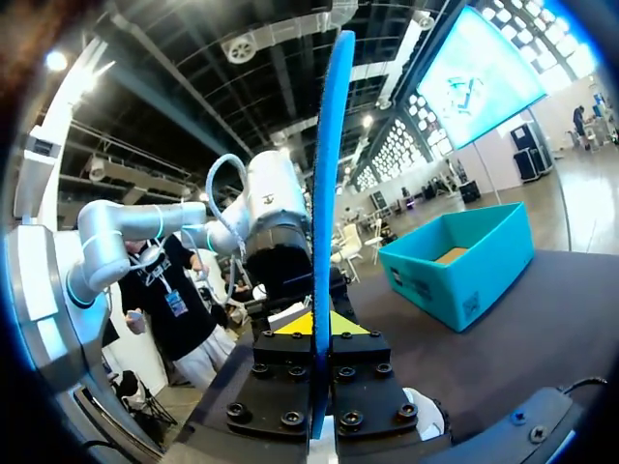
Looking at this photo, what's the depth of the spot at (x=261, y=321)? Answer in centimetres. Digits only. 23.2
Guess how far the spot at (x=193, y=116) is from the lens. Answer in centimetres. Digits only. 368.1
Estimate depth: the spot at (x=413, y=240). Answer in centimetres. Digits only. 63.7
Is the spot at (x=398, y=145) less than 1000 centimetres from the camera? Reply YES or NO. YES.
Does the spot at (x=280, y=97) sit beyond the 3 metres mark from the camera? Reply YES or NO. YES.
